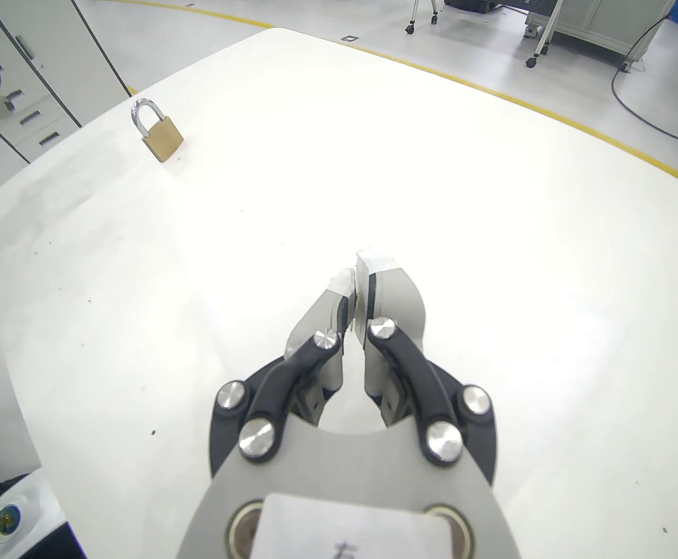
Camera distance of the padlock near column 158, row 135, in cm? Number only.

28.8

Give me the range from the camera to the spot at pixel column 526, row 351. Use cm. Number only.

17.9

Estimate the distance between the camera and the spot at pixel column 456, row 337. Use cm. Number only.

18.5

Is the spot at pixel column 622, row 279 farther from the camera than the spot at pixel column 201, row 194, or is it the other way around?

spot at pixel column 201, row 194

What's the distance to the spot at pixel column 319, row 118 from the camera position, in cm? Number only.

32.5

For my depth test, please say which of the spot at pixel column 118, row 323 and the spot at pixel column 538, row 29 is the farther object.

spot at pixel column 538, row 29

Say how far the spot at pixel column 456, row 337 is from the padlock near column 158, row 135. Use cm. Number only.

38.7

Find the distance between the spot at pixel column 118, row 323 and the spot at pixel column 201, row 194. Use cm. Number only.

14.9

